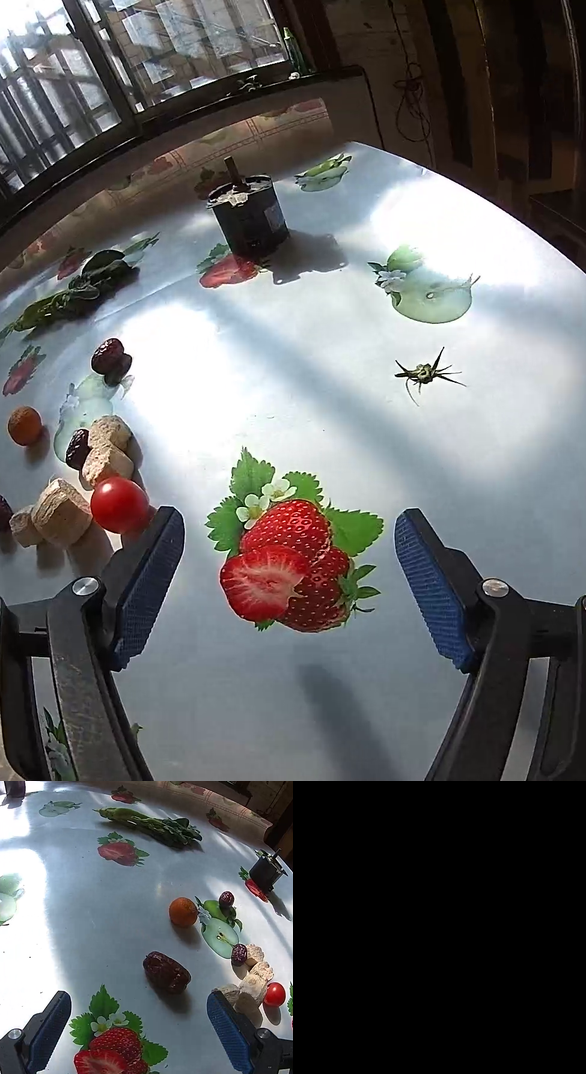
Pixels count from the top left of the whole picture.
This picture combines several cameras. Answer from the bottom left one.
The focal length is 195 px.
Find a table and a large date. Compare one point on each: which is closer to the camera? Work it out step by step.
Table: at (83, 916), depth ≈ 18.8 cm
Large date: at (166, 972), depth ≈ 15.6 cm
Comparison: 15.6 < 18.8
Closer: large date
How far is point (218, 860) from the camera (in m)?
0.33
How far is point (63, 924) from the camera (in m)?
0.18
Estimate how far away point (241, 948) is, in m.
0.20
